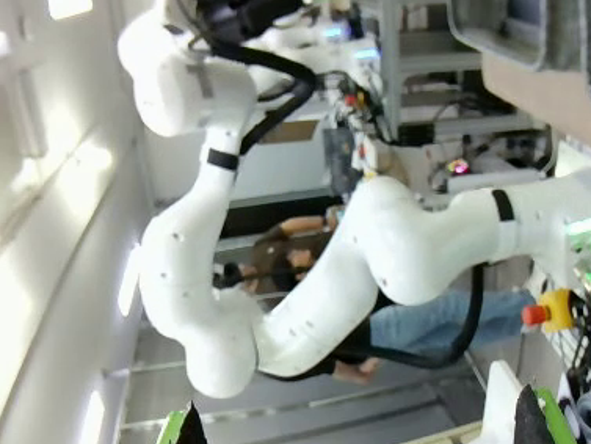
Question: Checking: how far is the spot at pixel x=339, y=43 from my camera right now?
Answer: Approximately 226 centimeters

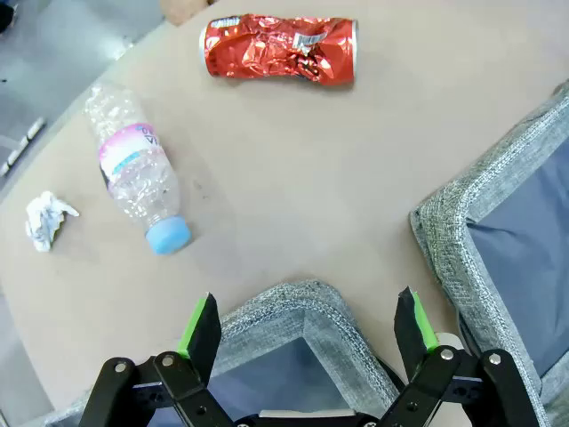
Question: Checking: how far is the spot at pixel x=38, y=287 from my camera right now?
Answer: Approximately 28 centimeters

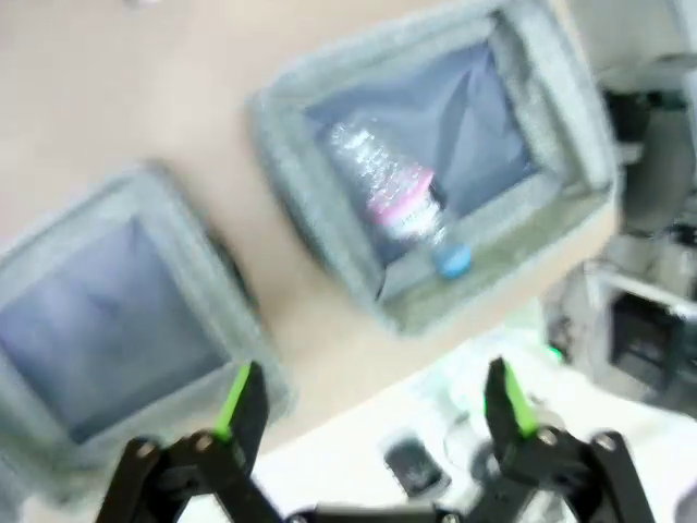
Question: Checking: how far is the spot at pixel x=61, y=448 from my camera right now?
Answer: Approximately 29 centimeters

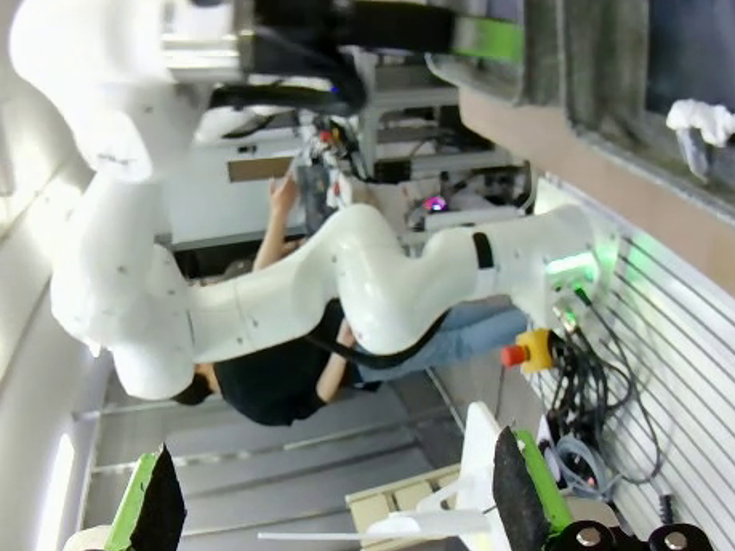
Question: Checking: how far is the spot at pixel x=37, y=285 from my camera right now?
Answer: Approximately 301 centimeters

